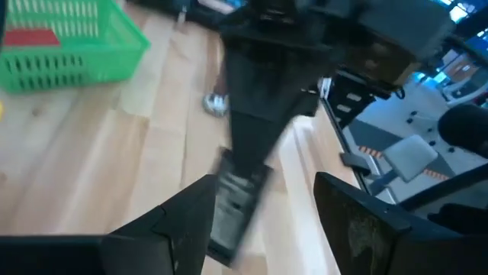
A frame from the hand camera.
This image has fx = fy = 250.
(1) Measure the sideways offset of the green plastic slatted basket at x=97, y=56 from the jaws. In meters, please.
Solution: 0.168 metres to the left
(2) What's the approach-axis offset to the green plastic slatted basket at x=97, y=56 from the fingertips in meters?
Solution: 0.176 metres
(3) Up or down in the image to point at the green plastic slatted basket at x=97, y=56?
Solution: up
